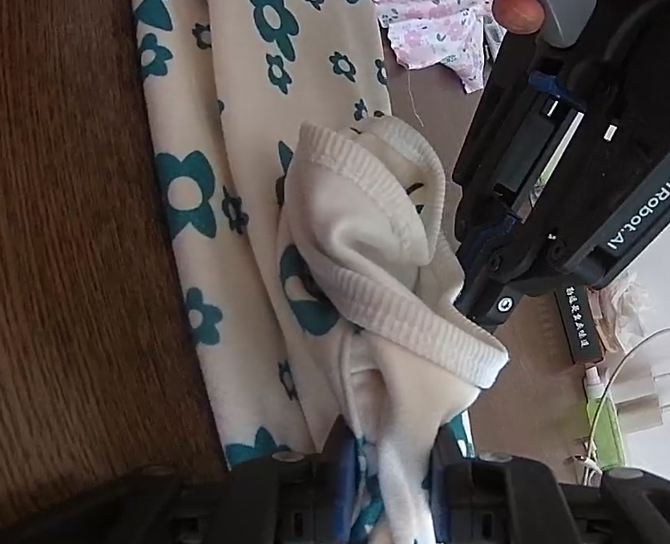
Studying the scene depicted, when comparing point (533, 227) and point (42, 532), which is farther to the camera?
point (533, 227)

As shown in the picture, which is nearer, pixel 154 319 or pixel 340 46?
pixel 154 319

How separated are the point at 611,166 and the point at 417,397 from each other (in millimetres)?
87

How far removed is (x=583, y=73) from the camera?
16.2cm

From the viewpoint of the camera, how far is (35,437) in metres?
0.108

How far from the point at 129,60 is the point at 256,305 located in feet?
0.270

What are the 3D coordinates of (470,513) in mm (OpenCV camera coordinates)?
(23, 41, 94)

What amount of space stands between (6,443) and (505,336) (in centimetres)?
36.6

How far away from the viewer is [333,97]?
221mm

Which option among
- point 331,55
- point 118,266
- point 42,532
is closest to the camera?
point 42,532

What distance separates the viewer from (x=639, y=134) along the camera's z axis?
143mm

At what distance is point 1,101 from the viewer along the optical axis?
12.1cm

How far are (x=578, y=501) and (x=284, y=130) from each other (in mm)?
147

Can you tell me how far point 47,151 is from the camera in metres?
0.130

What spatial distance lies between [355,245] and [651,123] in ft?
0.285

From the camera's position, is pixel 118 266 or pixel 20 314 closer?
pixel 20 314

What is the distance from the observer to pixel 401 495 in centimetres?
12.2

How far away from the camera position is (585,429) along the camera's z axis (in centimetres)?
59.9

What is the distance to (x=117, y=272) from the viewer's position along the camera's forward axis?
0.462 feet

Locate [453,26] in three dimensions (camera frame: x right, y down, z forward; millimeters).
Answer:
(81, -176, 395)

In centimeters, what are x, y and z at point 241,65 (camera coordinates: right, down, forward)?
(-3.1, -6.7, 18.5)

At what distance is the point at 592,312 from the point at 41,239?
25.59 inches

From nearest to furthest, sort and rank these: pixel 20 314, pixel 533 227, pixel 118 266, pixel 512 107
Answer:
pixel 20 314
pixel 118 266
pixel 533 227
pixel 512 107
